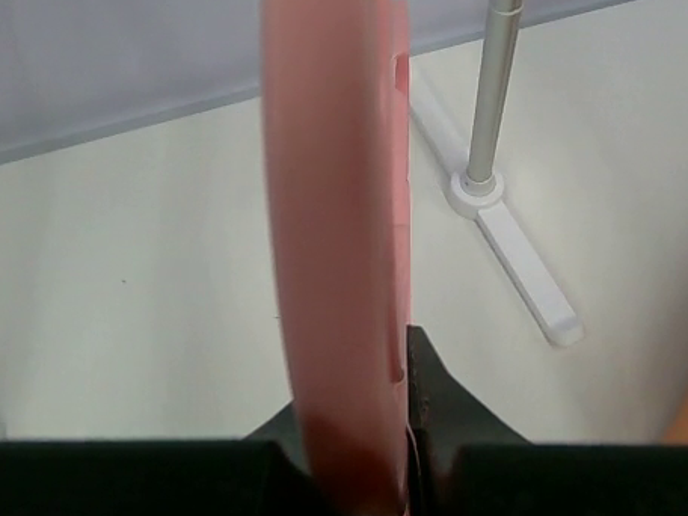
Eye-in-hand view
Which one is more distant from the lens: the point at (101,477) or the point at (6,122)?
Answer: the point at (6,122)
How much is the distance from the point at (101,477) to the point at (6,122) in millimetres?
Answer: 739 mm
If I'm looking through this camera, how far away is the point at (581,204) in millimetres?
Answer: 599 mm
